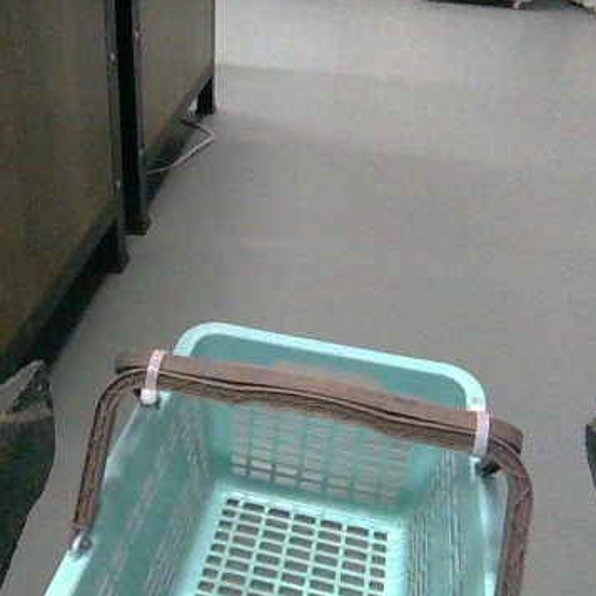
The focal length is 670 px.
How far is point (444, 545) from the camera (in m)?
0.55
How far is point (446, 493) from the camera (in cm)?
58.9
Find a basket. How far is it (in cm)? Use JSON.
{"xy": [298, 494], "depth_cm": 71.1}
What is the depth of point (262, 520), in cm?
68.5
